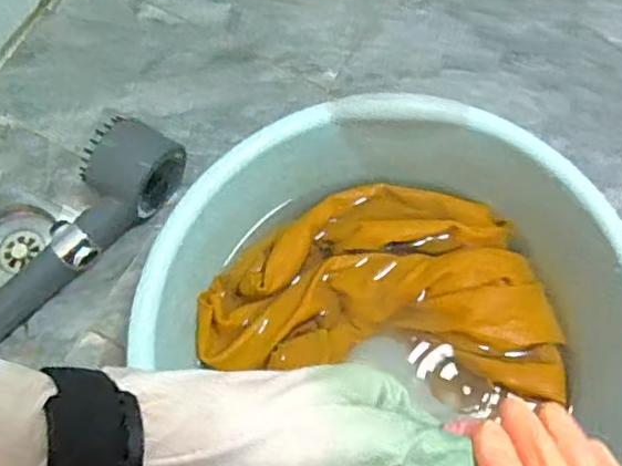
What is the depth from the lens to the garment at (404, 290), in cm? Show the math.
Opposite edges: (201, 292), (563, 339)
Actual size parallel to the image plane ≈ 28.7 cm
Apparent size = √((563 − 201)² + (339 − 292)²) = 365 px
Focal length ≈ 650 px
Distance = focal length × actual size ÷ apparent size = 650 × 28.7 ÷ 365 = 51.1 cm
